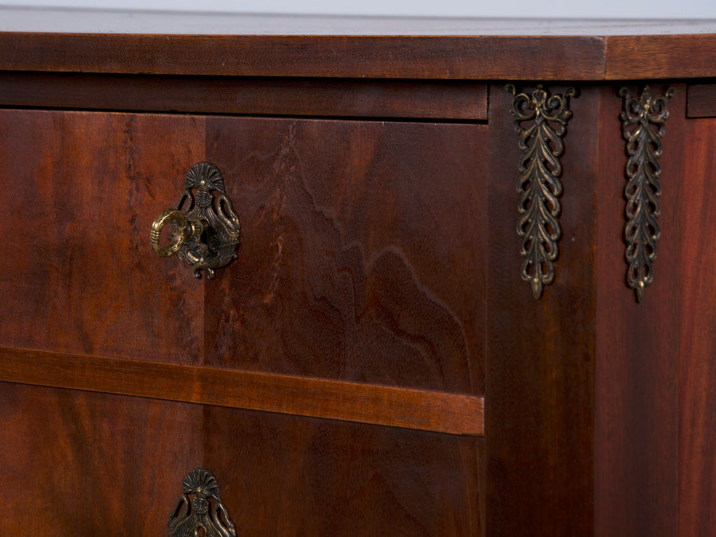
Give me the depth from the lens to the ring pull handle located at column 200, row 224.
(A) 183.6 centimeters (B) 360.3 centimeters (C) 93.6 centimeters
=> (C)
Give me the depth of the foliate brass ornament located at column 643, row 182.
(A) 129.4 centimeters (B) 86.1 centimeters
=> (B)
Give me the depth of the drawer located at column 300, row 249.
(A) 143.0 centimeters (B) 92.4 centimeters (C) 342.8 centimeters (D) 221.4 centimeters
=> (B)
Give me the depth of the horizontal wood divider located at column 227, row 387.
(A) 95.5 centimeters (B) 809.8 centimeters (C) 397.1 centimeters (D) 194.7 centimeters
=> (A)
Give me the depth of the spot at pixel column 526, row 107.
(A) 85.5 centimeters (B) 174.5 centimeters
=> (A)
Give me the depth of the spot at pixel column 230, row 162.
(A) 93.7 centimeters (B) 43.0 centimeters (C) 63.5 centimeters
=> (A)
